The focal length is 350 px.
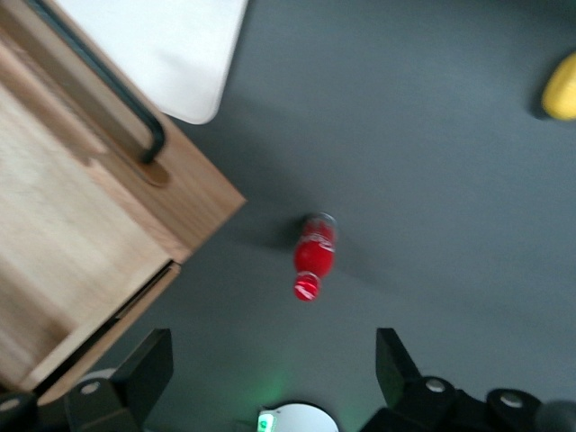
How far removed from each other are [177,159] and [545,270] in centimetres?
56.8

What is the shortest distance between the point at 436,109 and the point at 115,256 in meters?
0.450

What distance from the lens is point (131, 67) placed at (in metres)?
0.513

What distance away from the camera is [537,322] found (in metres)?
0.576

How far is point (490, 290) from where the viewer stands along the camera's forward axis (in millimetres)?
565

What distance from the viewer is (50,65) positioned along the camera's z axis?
25.0cm

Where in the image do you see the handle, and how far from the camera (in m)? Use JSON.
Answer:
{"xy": [108, 81], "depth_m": 0.244}

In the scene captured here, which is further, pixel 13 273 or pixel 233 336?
pixel 233 336

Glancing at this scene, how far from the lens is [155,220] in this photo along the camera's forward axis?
24.3 cm

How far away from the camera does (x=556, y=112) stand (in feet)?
1.401

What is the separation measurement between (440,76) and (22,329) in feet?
1.996

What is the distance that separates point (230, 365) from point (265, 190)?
0.388m

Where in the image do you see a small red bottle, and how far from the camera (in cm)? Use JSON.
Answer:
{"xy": [311, 256], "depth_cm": 43.6}

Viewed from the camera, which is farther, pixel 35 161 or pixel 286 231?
pixel 286 231

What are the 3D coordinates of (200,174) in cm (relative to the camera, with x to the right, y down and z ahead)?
(-8.8, -4.0, 33.0)

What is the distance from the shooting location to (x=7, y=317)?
40.2 cm

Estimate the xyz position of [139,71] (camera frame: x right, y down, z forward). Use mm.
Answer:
(-227, -217, 514)

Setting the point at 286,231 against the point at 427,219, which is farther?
the point at 286,231

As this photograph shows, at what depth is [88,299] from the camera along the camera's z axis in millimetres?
408
